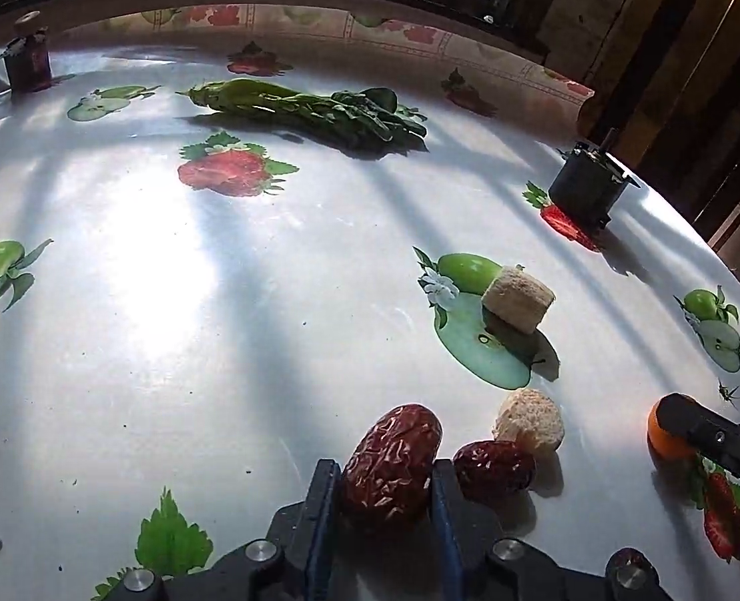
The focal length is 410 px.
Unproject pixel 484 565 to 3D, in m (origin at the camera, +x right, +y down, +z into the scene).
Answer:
(0.023, 0.052, 0.066)

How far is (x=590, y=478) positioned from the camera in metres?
0.146

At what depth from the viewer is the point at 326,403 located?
0.141 m

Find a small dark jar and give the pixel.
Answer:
[28, 59]

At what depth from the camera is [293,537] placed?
0.252ft

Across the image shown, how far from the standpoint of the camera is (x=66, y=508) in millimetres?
89

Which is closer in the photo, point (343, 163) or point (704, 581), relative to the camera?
point (704, 581)

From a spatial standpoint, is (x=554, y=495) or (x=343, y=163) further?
(x=343, y=163)

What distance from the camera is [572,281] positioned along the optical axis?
25.0cm

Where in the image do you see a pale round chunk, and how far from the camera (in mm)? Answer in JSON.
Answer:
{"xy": [530, 420], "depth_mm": 140}

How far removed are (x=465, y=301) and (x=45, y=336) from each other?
0.193 m

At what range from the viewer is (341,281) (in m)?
0.187

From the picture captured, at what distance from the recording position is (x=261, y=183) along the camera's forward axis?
22.9 cm

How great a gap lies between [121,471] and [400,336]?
4.75 inches

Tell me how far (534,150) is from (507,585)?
1.533 ft

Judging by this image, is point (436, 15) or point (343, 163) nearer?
point (343, 163)

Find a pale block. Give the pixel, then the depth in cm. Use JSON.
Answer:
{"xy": [518, 300], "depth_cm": 18.2}

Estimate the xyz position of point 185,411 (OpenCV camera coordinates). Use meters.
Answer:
(-0.063, 0.035, 0.125)

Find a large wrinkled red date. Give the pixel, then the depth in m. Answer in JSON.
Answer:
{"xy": [394, 467], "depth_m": 0.103}

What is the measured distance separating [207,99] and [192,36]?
0.769 feet

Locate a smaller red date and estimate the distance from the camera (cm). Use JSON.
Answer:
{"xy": [495, 465], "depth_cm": 12.1}

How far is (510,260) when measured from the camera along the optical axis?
0.242 metres
